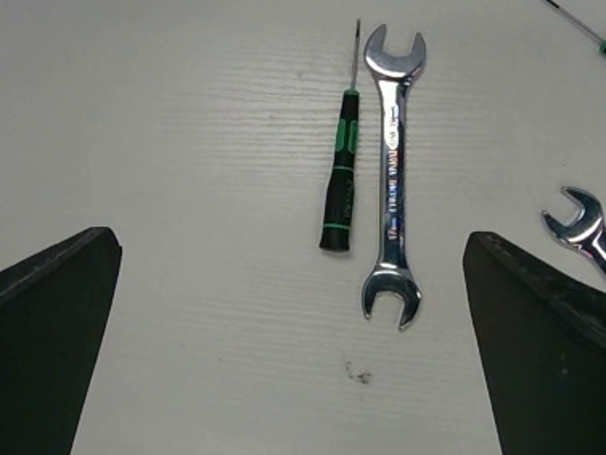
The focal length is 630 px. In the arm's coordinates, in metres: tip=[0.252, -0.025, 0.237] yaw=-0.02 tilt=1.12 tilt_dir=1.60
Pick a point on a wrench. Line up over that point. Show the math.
Wrench: pixel (393, 179)
Going straight down, the gripper lands at: (340, 291)
Offset right in the image ≈ 0.032 m
Offset up in the image ≈ 0.066 m
Image right, in the arm's axes = (cos(yaw), sin(yaw)) = (cos(-0.02), sin(-0.02)) = (1.000, -0.020)
Image up, in the arm's axes = (-sin(yaw), cos(yaw)) = (0.020, 1.000)
Move = offset right * image right + offset up * image up = 0.032 * (1.000, -0.020) + 0.066 * (0.020, 1.000) = (0.033, 0.065) m
New position = tip + move = (0.252, -0.025) + (0.033, 0.065) = (0.285, 0.040) m
Distance to move = sqrt(0.033^2 + 0.065^2) = 0.073 m
Lined up to begin with (within 0.02 m)? 0.073 >= 0.02, so no
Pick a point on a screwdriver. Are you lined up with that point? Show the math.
Screwdriver: pixel (339, 171)
Going straight down, the gripper lands at: (340, 291)
Offset right in the image ≈ 0.001 m
Offset up in the image ≈ 0.069 m
Image right, in the arm's axes = (cos(yaw), sin(yaw)) = (cos(-0.02), sin(-0.02)) = (1.000, -0.020)
Image up, in the arm's axes = (-sin(yaw), cos(yaw)) = (0.020, 1.000)
Move = offset right * image right + offset up * image up = 0.001 * (1.000, -0.020) + 0.069 * (0.020, 1.000) = (0.002, 0.069) m
New position = tip + move = (0.252, -0.025) + (0.002, 0.069) = (0.254, 0.044) m
Distance to move = sqrt(0.002^2 + 0.069^2) = 0.069 m
Lined up (within 0.02 m)? 0.069 >= 0.02, so no
